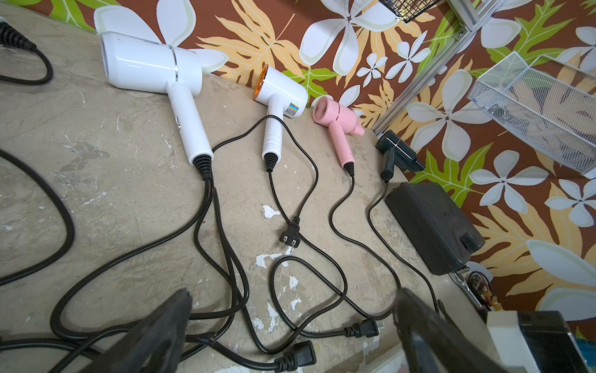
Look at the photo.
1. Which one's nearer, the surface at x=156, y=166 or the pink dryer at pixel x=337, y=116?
the surface at x=156, y=166
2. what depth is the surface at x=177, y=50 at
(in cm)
approximately 31.8 cm
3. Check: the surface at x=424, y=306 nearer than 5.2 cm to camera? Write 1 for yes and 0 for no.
0
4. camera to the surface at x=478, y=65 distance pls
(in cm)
approximately 61.2 cm
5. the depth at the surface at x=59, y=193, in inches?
approximately 7.8 in
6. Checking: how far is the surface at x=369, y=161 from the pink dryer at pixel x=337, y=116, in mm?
approximately 165 mm
